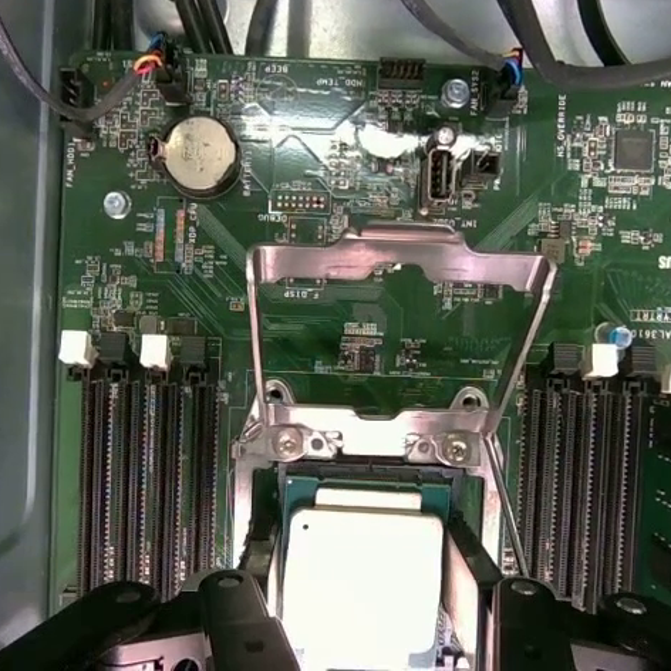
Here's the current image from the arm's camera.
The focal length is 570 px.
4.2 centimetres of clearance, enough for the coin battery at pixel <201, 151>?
yes

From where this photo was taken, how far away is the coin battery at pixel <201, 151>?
I'd estimate 0.153 metres.

